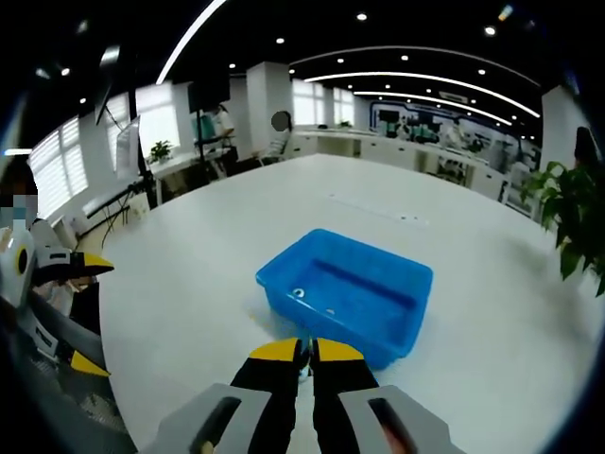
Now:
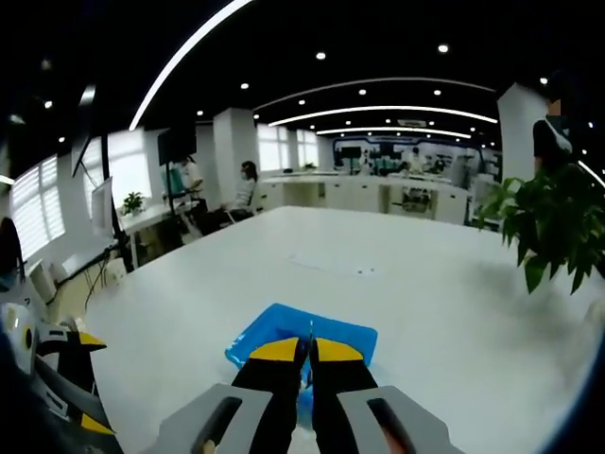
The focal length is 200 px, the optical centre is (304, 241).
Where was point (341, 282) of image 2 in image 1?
[384, 224]
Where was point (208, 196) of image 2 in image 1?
[239, 145]
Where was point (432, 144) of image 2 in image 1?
[472, 122]
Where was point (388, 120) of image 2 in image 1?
[428, 90]
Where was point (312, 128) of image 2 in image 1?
[349, 87]
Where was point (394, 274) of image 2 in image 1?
[438, 227]
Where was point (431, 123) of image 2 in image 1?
[473, 101]
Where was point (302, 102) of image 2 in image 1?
[340, 61]
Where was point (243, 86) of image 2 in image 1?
[278, 41]
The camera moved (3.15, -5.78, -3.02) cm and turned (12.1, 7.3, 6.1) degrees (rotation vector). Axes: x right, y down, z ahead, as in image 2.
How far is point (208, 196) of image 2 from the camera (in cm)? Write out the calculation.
In image 1: (239, 145)
Lens distortion: too large to triangulate
Depth by eye: about 442.6 cm
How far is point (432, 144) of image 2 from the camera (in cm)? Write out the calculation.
In image 1: (472, 122)
Lens distortion: too large to triangulate
Depth by eye: about 429.9 cm
